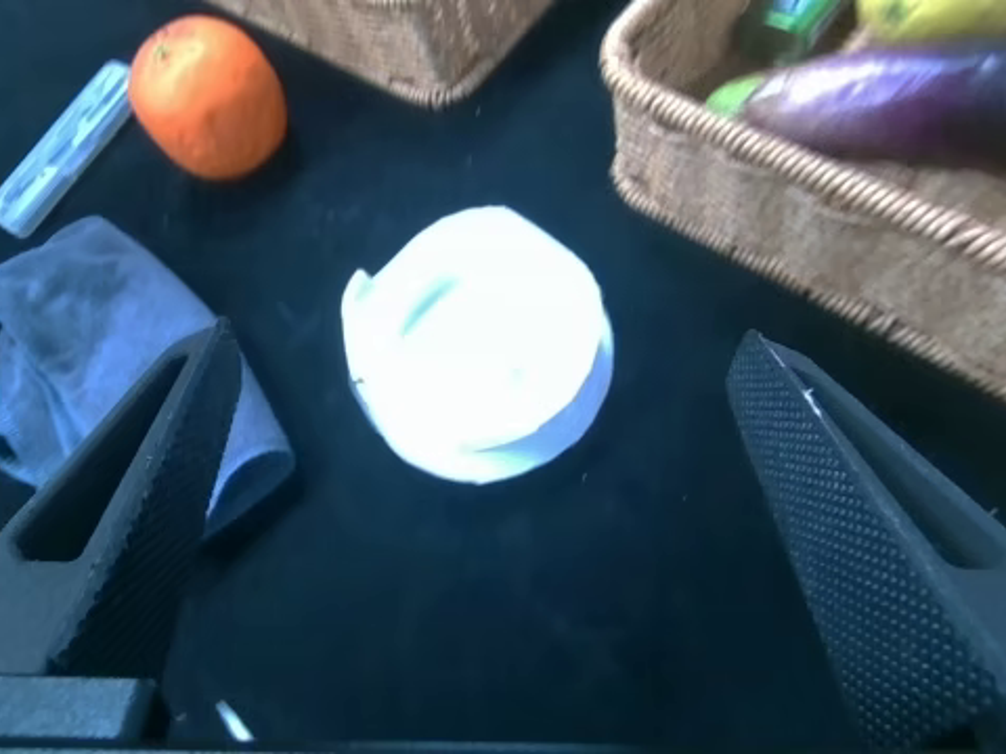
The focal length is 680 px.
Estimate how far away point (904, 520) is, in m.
0.082
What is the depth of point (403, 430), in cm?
26.7
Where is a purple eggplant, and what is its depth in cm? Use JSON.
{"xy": [994, 103], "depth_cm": 21.8}
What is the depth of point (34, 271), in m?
0.337
